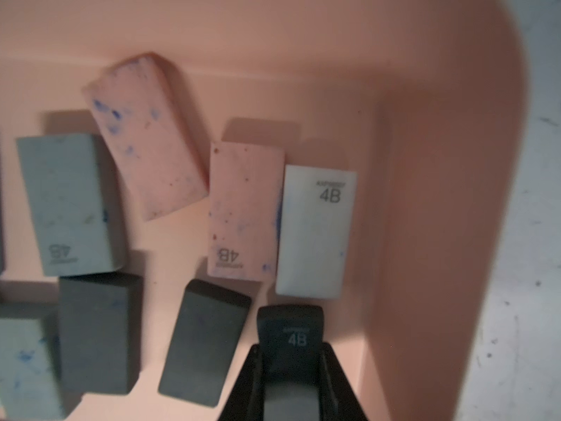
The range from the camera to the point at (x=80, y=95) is 82 millimeters.
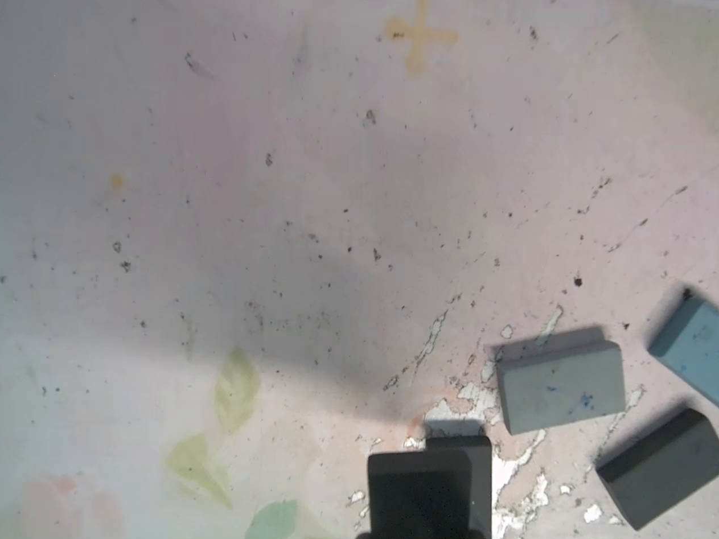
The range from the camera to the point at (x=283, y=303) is 141 millimeters.
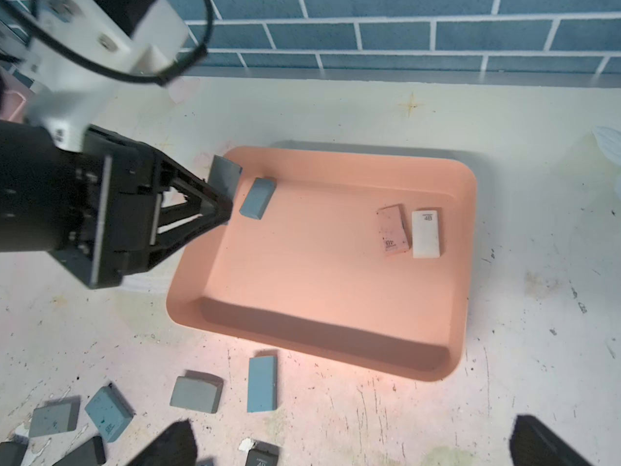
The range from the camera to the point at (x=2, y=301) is 446 millimeters.
